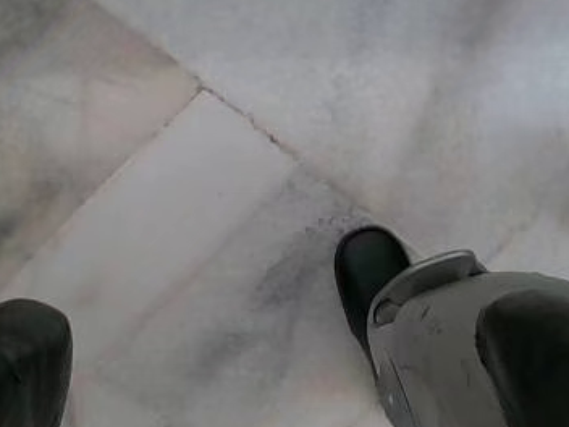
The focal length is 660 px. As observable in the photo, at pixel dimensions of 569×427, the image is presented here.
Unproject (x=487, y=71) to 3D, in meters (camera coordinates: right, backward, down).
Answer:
(0.174, -0.589, -0.119)

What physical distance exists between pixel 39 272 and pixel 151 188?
5.34 inches

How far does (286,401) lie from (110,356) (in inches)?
6.87

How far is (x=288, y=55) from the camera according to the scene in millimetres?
589

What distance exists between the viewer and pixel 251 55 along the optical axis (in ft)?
1.93

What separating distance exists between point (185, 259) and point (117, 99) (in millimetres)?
156

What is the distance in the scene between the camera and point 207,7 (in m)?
0.59

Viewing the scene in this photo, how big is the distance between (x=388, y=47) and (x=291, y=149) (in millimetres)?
118

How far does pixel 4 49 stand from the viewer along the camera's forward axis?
0.59m

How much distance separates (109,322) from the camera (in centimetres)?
61.1

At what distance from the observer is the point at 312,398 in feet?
2.01

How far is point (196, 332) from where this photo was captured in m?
0.61

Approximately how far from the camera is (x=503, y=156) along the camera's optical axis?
59.3cm

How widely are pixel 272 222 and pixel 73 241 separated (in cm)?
18.7

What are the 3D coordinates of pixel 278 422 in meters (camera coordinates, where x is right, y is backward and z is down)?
(-0.003, -0.615, 0.200)

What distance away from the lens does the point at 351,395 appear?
61.2 cm

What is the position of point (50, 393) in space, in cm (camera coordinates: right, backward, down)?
(-3.2, -8.8, 2.5)

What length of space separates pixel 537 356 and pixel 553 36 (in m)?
0.56
